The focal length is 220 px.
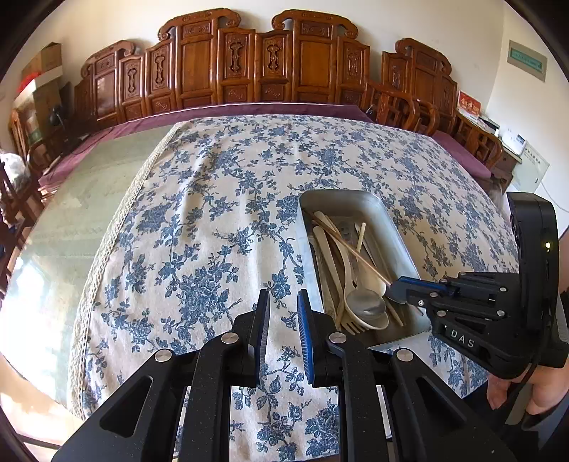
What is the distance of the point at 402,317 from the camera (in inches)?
9.10

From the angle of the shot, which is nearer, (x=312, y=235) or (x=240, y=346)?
(x=240, y=346)

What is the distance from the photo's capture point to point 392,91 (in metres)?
0.776

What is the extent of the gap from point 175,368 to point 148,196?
1.247 feet

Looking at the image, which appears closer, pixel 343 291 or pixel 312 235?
pixel 343 291

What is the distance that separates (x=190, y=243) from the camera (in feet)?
0.937

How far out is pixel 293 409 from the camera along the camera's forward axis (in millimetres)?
167

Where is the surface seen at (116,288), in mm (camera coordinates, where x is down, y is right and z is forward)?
(64, -230, 230)

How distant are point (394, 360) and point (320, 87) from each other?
1.395 meters

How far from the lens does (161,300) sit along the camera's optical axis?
230 millimetres

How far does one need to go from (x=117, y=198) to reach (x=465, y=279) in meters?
0.559

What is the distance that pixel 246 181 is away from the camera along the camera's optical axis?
1.248 feet

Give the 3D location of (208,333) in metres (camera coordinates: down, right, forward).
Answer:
(0.099, -0.081, 0.210)

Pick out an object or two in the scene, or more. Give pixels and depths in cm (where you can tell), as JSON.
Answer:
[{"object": "metal tray", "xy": [382, 232], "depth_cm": 28.8}, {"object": "glass-topped table", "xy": [71, 220]}, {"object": "blue-flowered tablecloth", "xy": [213, 213], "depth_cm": 32.7}, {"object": "brown chopstick", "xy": [352, 250], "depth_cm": 27.8}]

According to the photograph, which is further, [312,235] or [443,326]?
[312,235]

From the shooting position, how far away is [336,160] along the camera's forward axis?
1.478 ft

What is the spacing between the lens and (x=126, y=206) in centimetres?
32.9

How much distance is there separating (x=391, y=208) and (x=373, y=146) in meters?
0.265
